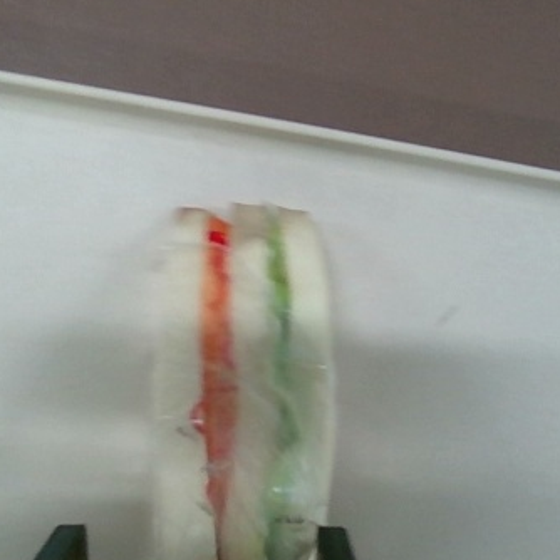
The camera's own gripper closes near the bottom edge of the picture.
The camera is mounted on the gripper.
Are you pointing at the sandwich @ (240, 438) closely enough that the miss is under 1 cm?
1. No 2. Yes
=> 1
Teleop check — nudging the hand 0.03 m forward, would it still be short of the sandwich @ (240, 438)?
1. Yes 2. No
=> 2
